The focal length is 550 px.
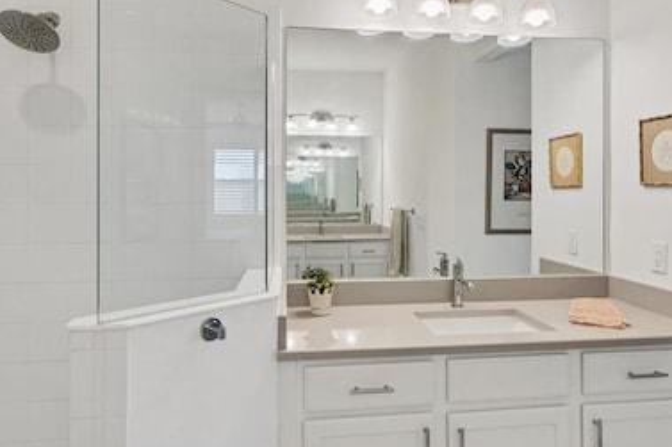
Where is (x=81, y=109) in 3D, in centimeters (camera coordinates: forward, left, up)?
(215, 100, 45)

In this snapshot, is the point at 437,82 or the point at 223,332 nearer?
the point at 223,332

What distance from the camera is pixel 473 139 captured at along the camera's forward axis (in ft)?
8.27

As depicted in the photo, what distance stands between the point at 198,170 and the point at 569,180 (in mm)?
1669

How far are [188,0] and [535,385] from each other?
1.66 m

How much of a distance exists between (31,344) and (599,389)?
2.08 m

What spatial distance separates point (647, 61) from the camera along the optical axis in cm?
218

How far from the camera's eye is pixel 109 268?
60.1 inches

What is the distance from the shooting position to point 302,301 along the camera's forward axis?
2.36m

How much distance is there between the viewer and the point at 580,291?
246 cm

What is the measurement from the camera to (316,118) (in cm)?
241

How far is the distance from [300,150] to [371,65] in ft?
1.65

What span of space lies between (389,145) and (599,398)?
1313 mm

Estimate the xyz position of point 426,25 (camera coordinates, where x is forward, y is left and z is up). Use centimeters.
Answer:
(235, -40, 87)

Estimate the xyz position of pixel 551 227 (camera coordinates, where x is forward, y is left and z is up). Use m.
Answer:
(2.51, -0.98, -0.01)

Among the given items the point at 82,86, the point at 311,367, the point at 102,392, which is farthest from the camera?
the point at 82,86

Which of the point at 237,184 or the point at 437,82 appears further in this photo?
the point at 437,82

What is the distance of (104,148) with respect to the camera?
1504mm

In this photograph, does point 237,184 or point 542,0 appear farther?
point 542,0

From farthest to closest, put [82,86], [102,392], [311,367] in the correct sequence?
[82,86]
[311,367]
[102,392]

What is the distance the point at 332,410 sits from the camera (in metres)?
1.79

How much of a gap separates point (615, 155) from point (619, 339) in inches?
36.3

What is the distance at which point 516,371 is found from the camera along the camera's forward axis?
1.84 m
